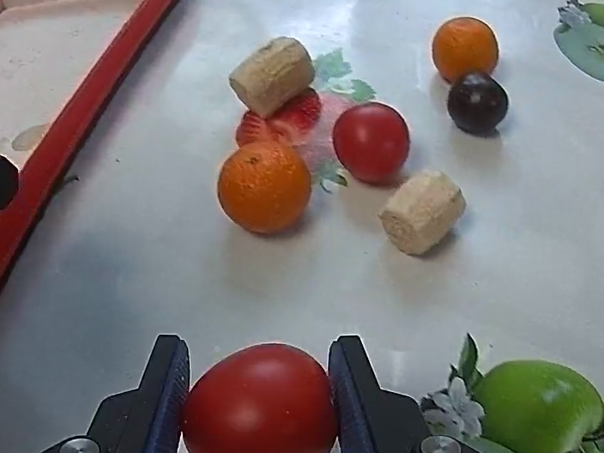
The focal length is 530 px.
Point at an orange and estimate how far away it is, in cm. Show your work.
Location: (262, 184)
Edges: (228, 216), (301, 158)
Apparent size = sqrt((301 - 228)**2 + (216 - 158)**2) = 93 px
Real size ~ 3.5 cm
Depth = focal length * real size / apparent size = 530 * 3.5 / 93 = 19.9 cm
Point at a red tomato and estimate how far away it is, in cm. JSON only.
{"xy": [257, 416], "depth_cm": 9.6}
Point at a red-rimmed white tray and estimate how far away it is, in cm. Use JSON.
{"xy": [24, 67], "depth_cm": 33.4}
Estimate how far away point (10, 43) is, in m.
0.365
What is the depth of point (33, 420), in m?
0.178
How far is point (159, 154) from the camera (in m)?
0.253
